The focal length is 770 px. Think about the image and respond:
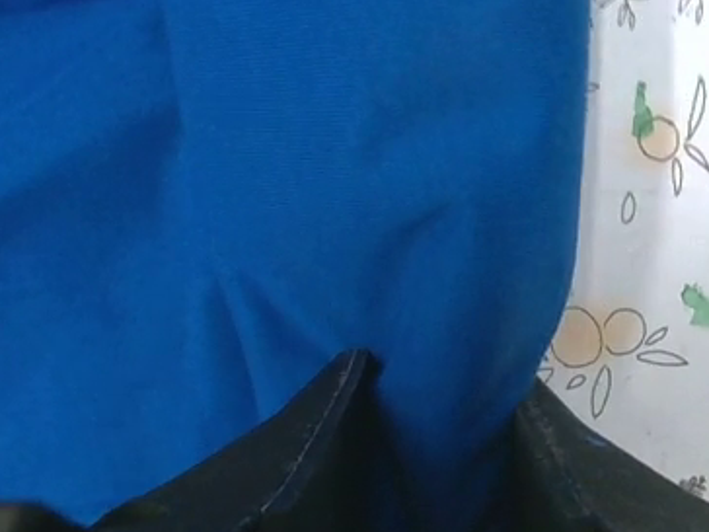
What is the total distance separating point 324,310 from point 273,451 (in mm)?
39

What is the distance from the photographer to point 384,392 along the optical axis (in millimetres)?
125

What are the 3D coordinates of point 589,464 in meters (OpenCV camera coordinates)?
(0.028, 0.024, 0.088)

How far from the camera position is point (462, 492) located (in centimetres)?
12.2

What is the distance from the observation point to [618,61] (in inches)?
5.69

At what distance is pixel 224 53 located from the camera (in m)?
0.128

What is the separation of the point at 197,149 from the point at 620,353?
3.61 inches

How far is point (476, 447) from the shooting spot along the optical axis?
0.398ft

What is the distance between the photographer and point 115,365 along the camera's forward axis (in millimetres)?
167

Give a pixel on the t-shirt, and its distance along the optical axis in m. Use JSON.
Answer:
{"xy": [224, 102], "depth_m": 0.131}

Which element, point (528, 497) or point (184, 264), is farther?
point (184, 264)

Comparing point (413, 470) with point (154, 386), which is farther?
point (154, 386)

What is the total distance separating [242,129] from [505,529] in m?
0.080

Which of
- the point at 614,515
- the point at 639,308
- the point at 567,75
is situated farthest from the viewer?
the point at 639,308

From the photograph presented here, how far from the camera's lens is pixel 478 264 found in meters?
0.117

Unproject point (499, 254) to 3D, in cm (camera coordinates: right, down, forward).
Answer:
(2.3, -0.2, 11.7)

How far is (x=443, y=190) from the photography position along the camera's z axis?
0.118 m

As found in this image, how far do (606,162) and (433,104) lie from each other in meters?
0.048
